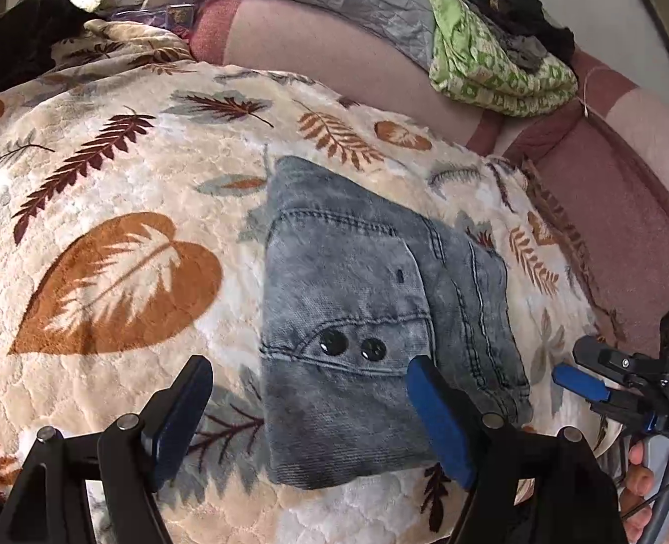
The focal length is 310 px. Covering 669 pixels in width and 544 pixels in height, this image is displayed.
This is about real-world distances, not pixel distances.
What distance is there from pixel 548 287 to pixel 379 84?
1.741ft

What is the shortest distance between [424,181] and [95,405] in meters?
0.46

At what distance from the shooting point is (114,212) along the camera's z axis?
0.19 meters

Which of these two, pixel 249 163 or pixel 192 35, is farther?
pixel 192 35

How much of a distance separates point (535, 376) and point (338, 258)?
0.27 metres

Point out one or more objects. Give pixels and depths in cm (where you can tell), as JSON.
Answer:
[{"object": "pink mattress", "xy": [609, 185]}, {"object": "cream leaf-print blanket", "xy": [108, 215], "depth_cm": 18.9}, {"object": "green patterned cloth", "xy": [493, 64], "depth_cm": 46.4}]

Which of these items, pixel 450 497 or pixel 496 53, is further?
pixel 496 53

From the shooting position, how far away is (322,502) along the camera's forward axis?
0.463 feet

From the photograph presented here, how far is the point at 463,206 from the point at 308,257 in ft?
1.12

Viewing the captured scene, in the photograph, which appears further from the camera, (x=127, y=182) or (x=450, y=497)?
(x=127, y=182)

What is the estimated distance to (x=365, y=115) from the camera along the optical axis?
0.53 metres

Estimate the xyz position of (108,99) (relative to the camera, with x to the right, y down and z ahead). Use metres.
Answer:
(-0.292, -0.234, 0.274)

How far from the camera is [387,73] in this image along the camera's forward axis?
56.6 centimetres

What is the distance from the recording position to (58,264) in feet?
0.48

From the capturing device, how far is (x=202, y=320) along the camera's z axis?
17.6 cm

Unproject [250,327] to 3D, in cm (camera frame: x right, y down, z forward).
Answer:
(-5.3, 3.5, 18.9)

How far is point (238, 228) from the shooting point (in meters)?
0.24

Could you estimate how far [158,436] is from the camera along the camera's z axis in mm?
61
